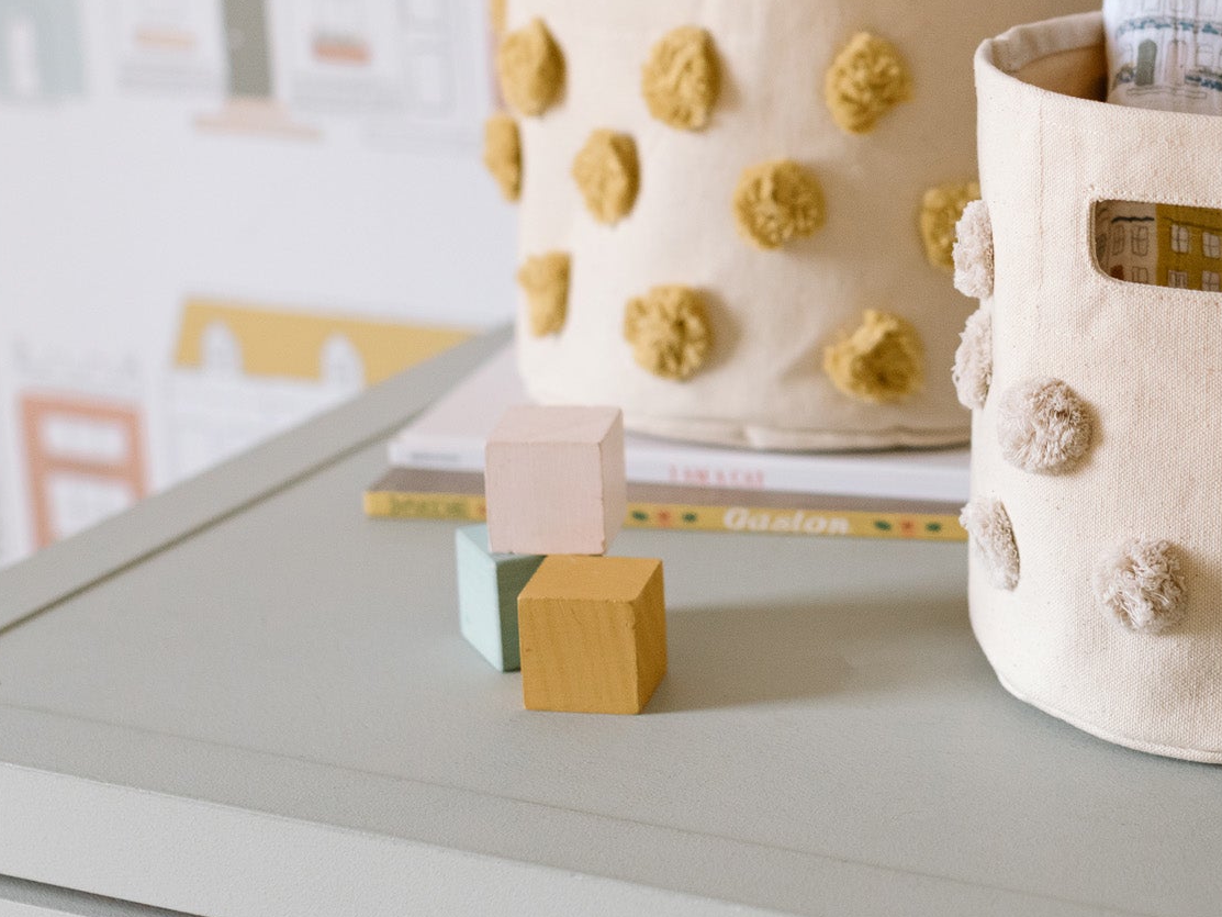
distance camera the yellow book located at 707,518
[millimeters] ~1198 mm
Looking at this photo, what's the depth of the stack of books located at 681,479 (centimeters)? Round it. ~121 cm
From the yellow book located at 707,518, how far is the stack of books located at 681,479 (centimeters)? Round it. ~2 cm
